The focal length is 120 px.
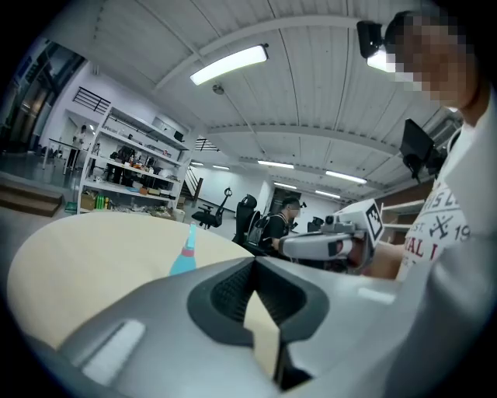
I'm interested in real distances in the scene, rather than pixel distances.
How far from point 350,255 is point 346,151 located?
10.836 ft

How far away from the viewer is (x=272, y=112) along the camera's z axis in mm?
2013

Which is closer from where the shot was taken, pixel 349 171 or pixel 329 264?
pixel 329 264

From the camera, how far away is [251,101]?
1875mm

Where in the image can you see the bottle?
(184, 256)

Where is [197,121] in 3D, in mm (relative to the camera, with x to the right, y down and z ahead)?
(-1522, -2196, 2794)

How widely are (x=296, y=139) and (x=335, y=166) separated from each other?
1684mm

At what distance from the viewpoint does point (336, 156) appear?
2662 mm

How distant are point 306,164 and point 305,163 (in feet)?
0.210

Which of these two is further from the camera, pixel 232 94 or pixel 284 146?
pixel 284 146

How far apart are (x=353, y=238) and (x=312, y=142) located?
310.2 cm

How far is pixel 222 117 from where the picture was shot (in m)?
2.538

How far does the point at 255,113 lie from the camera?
2163 millimetres

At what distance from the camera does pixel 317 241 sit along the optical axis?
0.145 meters

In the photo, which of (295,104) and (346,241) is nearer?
(346,241)

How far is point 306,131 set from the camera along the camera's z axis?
207.3 cm

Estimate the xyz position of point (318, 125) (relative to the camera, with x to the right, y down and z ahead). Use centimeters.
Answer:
(132.4, -146.7, 192.5)

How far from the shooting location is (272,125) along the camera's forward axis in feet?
7.807
